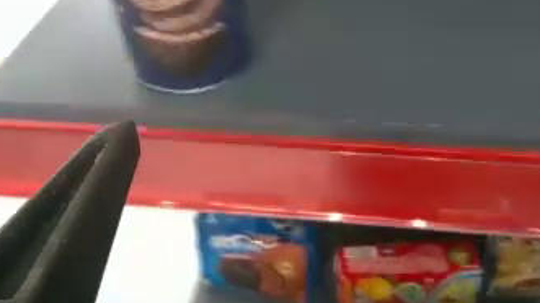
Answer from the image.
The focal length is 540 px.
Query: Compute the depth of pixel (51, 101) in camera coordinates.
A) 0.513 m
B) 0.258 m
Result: B)
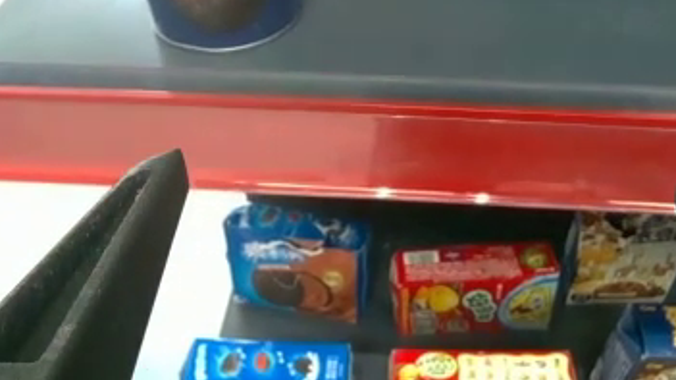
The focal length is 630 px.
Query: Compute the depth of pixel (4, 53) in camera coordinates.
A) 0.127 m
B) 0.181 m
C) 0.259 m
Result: C)
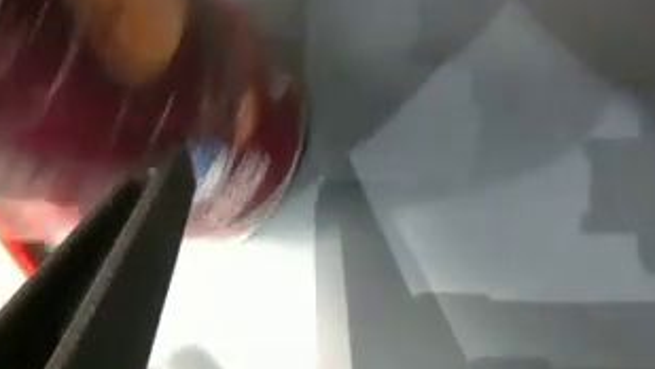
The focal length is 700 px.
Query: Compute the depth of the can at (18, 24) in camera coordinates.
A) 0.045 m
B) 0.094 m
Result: B)
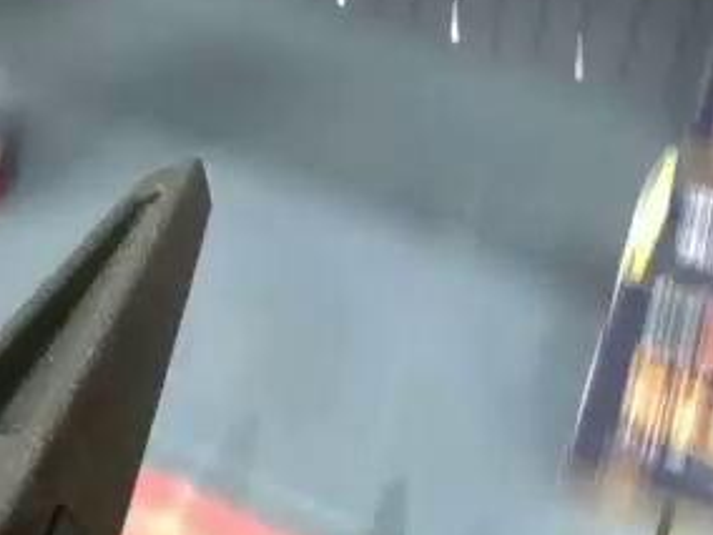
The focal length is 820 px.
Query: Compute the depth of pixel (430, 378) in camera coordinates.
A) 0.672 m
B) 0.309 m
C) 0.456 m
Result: B)
